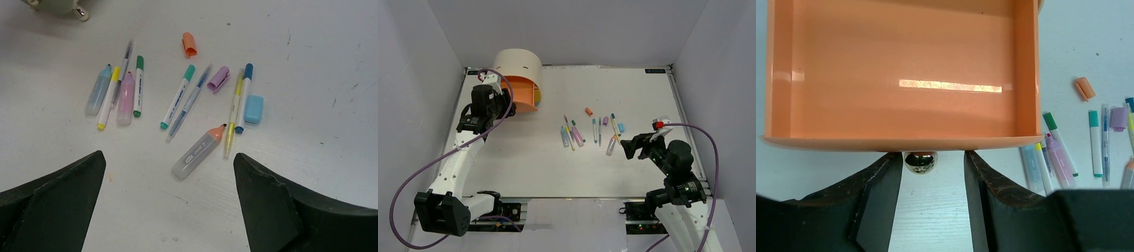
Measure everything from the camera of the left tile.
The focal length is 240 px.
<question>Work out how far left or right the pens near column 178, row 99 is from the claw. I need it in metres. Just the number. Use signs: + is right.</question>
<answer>0.003</answer>
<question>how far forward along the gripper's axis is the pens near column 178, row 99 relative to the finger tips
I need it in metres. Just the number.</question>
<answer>0.208</answer>
